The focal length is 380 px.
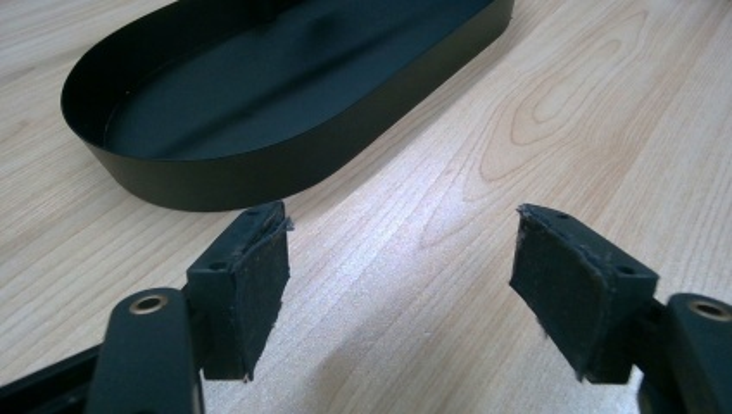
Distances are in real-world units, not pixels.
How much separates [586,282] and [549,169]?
0.356ft

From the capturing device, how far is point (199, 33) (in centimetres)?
24.0

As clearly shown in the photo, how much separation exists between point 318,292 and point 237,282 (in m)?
0.07

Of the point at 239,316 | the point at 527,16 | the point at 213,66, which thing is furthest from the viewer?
the point at 527,16

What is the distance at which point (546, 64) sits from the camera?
8.62 inches

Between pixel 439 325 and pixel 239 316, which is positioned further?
pixel 439 325

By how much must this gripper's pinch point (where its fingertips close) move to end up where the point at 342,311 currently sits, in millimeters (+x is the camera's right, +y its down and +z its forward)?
(-18, 29, 17)

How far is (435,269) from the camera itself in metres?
0.14

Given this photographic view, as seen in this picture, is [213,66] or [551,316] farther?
[213,66]

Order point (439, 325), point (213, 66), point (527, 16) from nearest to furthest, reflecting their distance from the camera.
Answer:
point (439, 325) → point (213, 66) → point (527, 16)

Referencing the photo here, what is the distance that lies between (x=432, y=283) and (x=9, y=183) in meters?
0.20

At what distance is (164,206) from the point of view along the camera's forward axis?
16.1cm

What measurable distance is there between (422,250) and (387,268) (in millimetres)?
15

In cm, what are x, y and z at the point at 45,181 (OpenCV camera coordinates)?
(-15.2, -1.2, 17.6)

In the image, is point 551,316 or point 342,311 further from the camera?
point 342,311

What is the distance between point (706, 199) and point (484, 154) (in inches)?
3.57

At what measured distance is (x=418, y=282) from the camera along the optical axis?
136 mm

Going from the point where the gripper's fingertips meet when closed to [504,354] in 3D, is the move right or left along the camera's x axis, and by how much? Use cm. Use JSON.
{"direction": "right", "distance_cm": 3.5}

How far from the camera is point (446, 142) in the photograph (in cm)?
18.2

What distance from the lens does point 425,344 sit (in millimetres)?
122

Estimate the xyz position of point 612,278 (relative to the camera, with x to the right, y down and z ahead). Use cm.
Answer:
(4.4, 1.3, 6.6)

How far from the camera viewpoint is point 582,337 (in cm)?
7.3

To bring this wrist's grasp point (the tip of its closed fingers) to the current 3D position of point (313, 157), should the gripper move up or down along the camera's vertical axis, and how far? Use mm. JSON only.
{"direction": "up", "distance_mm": 28}

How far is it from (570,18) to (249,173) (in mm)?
240

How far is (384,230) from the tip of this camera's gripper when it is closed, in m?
0.04

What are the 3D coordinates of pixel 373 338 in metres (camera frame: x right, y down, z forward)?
(0.002, 0.044, 0.124)

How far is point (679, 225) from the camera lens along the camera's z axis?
0.15 metres
